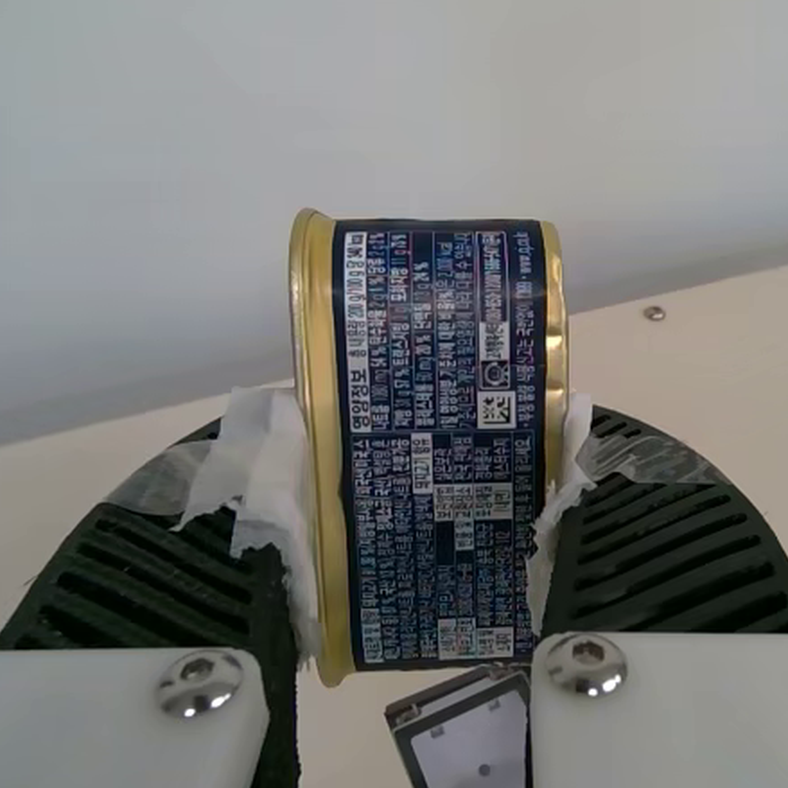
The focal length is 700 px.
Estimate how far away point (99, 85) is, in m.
0.32
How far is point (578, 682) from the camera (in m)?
0.07
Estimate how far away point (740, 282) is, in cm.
51.3
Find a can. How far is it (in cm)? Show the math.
Location: (431, 367)
Opposite edges: (422, 221), (450, 665)
Size in the image = √((450 - 422)² + (665 - 221)²) = 445 px
Actual size ≈ 7.9 cm
Depth = focal length × actual size / size in the image = 700 × 7.9 / 445 = 12.4 cm
